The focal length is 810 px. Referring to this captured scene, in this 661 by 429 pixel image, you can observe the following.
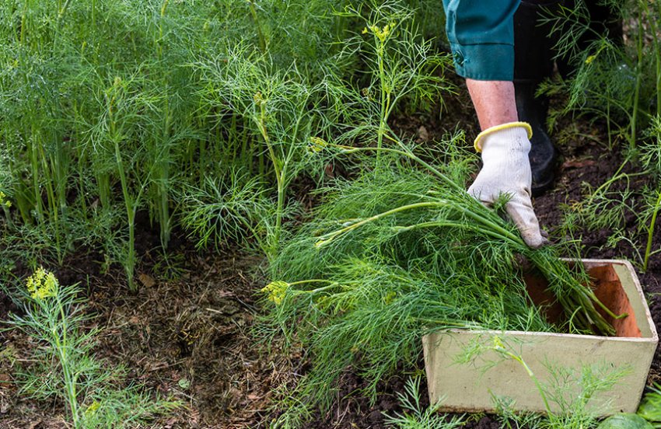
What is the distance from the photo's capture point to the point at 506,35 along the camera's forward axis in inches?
98.8

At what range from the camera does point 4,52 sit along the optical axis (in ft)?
8.71

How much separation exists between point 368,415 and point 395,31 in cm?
201

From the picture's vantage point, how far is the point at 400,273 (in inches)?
89.0

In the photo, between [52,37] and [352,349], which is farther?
[52,37]

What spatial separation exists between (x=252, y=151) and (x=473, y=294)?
1.26m

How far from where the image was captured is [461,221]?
2.26 meters

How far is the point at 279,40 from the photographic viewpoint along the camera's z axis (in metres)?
3.06

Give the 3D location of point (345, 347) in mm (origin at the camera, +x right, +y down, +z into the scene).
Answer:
(44, 384, 2342)

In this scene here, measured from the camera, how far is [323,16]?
118 inches

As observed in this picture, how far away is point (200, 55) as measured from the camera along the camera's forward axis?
2.80m

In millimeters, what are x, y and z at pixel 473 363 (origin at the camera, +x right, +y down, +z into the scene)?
(386, 403, 2191)

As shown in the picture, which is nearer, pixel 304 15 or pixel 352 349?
pixel 352 349

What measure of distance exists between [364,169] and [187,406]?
0.97 m

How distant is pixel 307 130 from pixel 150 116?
61 cm

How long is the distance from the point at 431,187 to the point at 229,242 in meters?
1.17

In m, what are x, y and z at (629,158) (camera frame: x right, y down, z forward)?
(1.22, -0.23, 3.31)

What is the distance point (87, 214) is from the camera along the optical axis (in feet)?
10.7

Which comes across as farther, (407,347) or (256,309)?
(256,309)

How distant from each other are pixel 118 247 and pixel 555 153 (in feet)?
6.37

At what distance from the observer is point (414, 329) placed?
218 cm
